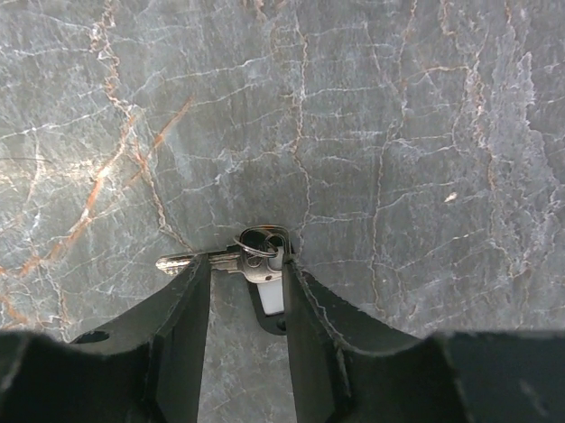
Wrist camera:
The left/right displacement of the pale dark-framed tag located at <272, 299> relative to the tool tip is 0.011 meters to the right.
